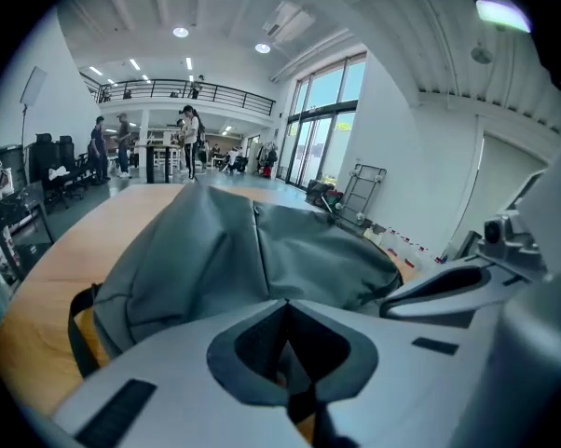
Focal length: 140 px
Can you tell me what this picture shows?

A wide-angle view past a gripper shows a dark bag on a wooden table in a bright, high-ceilinged room with people in the background.

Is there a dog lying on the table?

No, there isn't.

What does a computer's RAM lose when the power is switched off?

The data stored in it.

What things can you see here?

A dark bag, a wooden table, gripper jaws, office chairs, a few people, tall windows, a railing and ceiling lights.

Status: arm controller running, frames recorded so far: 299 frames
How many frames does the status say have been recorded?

299 frames

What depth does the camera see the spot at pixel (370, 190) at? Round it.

2.3 meters

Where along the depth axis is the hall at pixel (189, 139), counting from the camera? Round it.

2.1 meters

